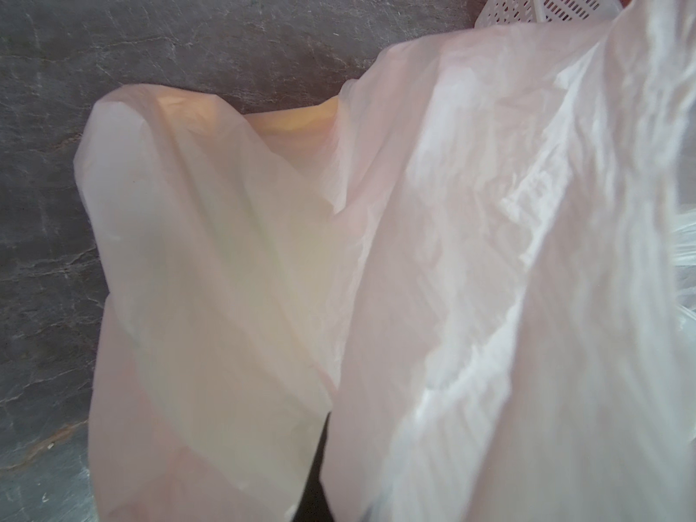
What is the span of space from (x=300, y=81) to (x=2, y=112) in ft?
0.686

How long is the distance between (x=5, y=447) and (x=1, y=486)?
18 mm

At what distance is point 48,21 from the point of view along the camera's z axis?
0.191 m

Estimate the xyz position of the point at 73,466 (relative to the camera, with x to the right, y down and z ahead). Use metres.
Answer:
(-0.157, 0.109, 0.165)

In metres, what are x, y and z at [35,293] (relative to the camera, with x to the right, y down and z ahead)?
(-0.183, 0.018, 0.168)

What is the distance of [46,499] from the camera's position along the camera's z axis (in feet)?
0.517

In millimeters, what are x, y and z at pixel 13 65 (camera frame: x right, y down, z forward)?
(-210, -114, 179)

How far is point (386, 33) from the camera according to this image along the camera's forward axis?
13.67 inches

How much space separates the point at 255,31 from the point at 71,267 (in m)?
0.234

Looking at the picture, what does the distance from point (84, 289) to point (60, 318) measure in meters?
0.019

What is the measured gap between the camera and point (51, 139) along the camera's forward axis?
182 mm

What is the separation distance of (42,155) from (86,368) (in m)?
0.126

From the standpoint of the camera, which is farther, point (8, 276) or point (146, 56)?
point (146, 56)

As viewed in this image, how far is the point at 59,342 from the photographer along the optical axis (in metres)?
0.170

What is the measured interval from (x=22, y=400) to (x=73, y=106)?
6.73 inches

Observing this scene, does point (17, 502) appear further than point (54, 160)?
No

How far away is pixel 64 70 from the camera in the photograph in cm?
19.1

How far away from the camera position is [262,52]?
10.39 inches

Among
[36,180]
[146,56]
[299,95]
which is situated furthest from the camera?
[299,95]

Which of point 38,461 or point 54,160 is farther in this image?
point 54,160

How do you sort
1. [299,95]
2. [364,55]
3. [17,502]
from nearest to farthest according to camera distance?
1. [17,502]
2. [299,95]
3. [364,55]

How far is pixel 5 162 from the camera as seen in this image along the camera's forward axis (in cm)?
17.0

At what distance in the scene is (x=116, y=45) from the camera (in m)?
0.208
